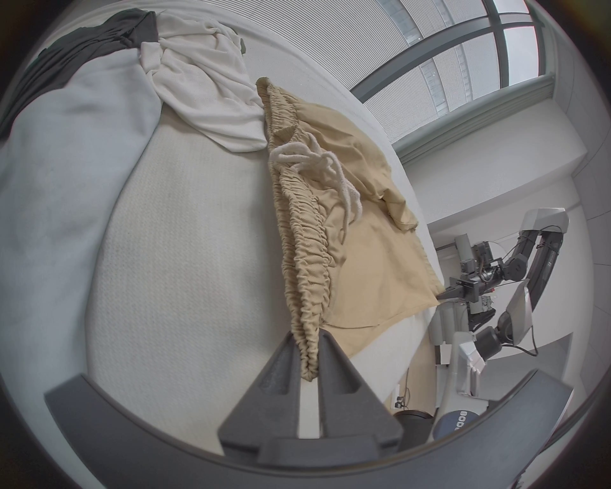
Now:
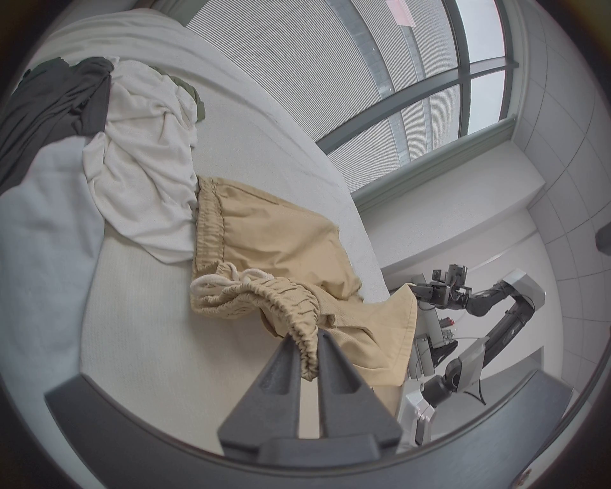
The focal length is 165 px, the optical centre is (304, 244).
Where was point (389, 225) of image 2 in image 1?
[430, 181]
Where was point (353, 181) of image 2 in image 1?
[392, 133]
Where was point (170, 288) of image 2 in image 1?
[237, 175]
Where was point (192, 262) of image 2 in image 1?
[259, 156]
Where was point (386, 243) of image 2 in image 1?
[427, 200]
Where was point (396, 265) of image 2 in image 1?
[439, 223]
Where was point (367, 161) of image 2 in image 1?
[403, 111]
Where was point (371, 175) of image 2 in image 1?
[409, 127]
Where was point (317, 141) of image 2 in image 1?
[350, 90]
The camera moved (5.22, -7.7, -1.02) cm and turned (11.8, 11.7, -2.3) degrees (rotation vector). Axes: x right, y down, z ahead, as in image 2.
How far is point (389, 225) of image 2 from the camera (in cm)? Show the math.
In image 1: (430, 181)
Lens distortion: too large to triangulate
Estimated depth ≈ 193.7 cm
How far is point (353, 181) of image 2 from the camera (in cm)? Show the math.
In image 1: (392, 133)
Lens distortion: too large to triangulate
Estimated depth ≈ 175.0 cm
